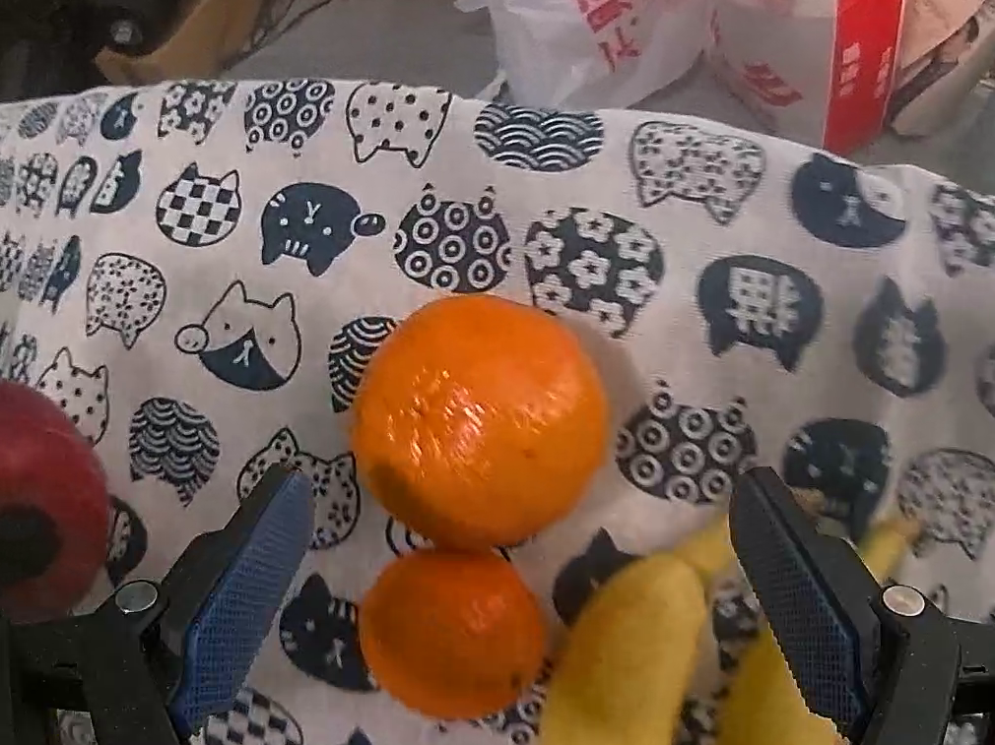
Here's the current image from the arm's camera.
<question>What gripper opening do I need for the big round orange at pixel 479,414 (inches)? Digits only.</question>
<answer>2.3</answer>
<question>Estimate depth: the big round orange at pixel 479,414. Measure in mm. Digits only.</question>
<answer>131</answer>
